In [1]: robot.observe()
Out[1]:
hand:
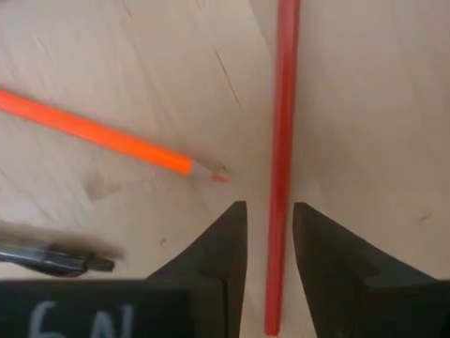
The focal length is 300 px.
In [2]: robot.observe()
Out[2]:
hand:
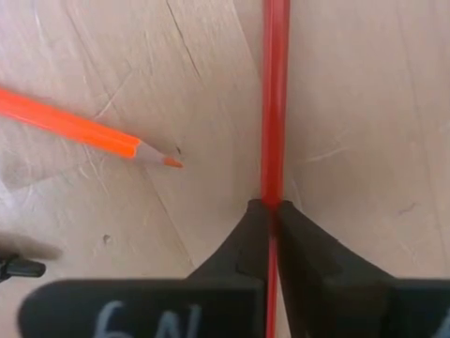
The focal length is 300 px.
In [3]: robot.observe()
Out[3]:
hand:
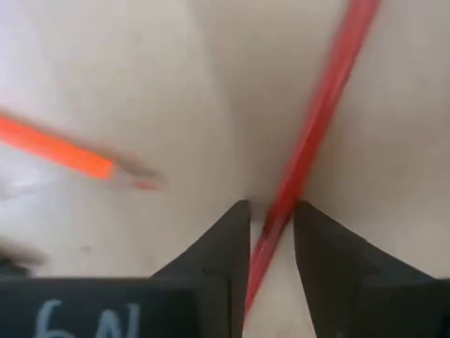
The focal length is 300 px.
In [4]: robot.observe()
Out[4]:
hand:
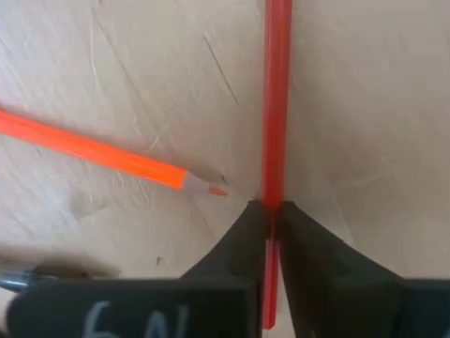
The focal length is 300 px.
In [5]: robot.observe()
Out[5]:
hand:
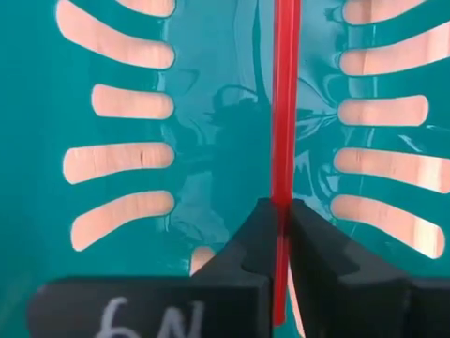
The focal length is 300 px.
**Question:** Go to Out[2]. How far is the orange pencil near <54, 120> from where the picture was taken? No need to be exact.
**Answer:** 4 inches

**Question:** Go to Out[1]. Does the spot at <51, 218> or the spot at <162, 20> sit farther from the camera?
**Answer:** The spot at <51, 218>

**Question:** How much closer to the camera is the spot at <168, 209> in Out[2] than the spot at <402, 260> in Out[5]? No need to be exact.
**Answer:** 1 inch

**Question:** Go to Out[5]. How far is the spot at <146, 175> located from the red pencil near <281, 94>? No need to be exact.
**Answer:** 4 inches

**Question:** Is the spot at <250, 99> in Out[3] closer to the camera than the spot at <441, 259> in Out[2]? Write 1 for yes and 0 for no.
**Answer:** 1

